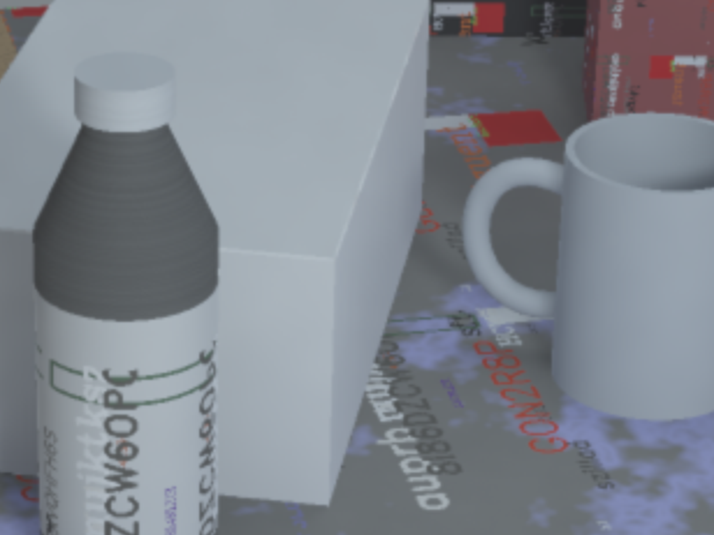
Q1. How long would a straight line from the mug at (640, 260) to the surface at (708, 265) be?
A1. 2.4 cm

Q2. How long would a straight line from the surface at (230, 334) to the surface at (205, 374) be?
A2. 5.7 cm

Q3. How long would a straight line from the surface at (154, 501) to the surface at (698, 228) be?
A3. 22.2 cm

